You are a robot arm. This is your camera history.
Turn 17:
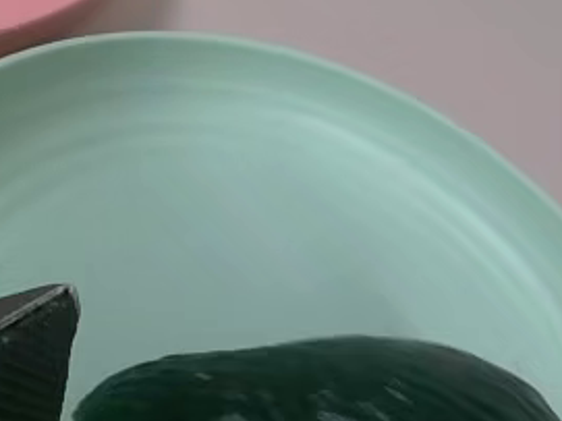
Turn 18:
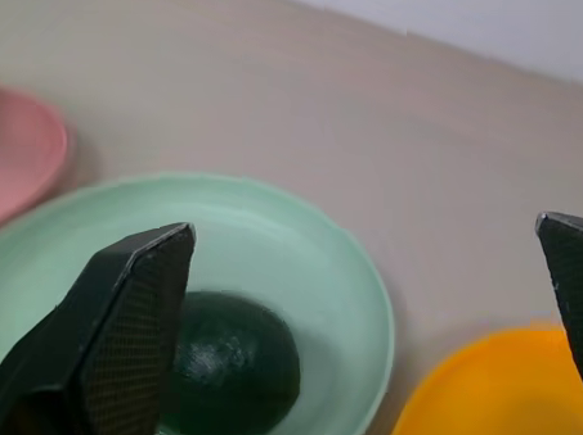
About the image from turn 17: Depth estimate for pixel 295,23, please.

0.28 m

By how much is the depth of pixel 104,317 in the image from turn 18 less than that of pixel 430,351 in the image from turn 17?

0.08 m

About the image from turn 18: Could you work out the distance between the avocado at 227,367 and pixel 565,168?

0.32 m

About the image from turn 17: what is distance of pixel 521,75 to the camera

0.31 m

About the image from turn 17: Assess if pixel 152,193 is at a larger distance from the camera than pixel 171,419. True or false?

true

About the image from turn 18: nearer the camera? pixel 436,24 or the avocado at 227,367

the avocado at 227,367

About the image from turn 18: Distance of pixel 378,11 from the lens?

0.60 m

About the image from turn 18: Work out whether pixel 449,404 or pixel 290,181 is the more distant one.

pixel 290,181

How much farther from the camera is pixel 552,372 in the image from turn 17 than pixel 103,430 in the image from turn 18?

0.14 m

